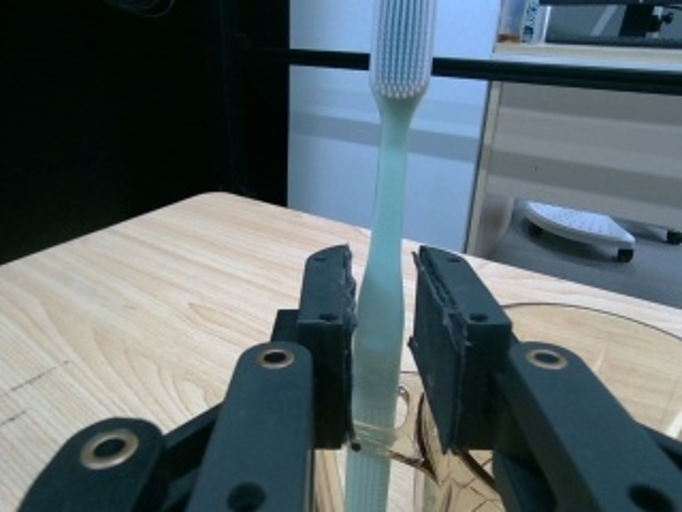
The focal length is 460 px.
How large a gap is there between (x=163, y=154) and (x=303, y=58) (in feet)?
1.737

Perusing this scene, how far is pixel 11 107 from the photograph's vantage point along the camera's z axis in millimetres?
1060

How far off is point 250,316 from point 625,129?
1229 millimetres

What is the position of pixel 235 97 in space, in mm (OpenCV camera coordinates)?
(-320, -481, 1400)

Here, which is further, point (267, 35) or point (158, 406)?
point (267, 35)

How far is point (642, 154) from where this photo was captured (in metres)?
1.177

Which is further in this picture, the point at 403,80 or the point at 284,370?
the point at 403,80

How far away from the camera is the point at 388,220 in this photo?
103 millimetres

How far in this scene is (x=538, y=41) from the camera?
54.93 inches

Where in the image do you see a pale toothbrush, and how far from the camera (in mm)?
[391,214], 103 mm

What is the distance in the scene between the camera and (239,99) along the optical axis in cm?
141.4

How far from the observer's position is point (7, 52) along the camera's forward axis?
1026mm

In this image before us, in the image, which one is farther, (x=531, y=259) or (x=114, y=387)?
(x=531, y=259)

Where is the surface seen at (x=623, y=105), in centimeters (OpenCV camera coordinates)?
(71.1, -37.8, 115.7)

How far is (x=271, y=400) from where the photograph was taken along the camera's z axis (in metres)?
0.063

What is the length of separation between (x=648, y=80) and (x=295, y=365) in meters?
1.042

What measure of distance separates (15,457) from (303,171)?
1529 mm

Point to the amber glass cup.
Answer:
[638,374]

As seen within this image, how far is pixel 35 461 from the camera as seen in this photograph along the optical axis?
0.644ft
